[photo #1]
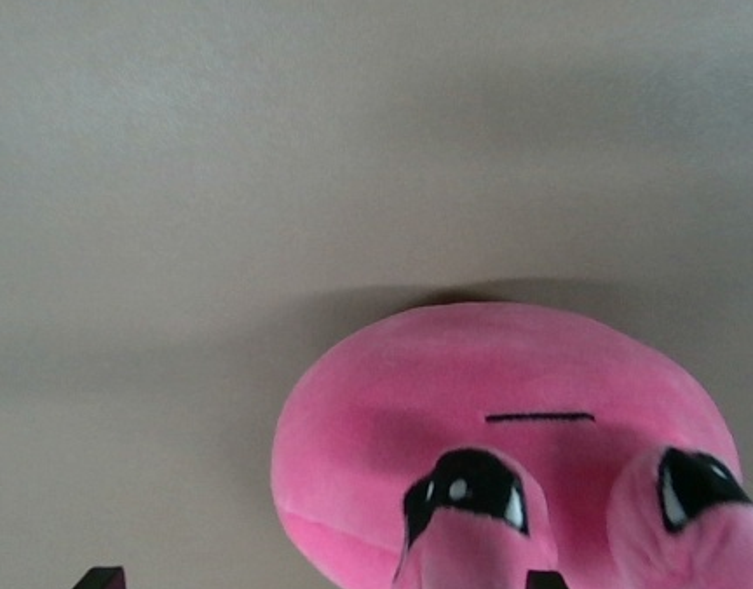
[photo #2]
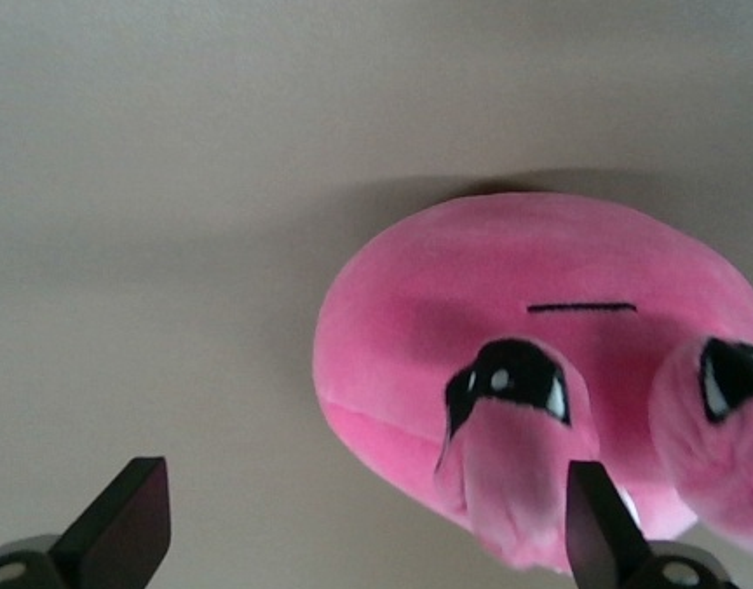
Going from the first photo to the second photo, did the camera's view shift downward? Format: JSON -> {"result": "yes"}
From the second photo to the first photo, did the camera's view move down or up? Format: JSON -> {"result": "up"}
